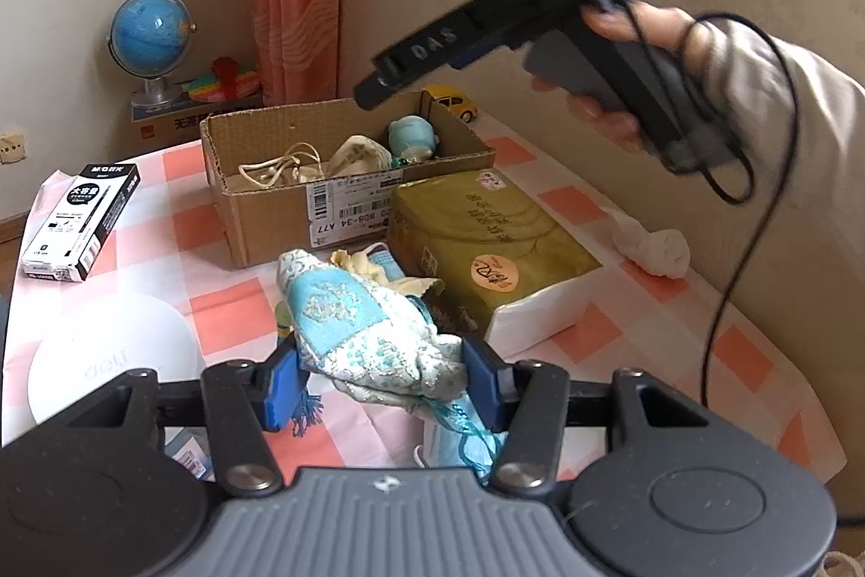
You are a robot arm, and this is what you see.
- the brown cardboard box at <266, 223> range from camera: 0.32 meters
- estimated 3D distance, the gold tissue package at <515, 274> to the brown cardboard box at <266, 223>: 0.17 meters
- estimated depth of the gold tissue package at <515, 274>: 0.27 meters
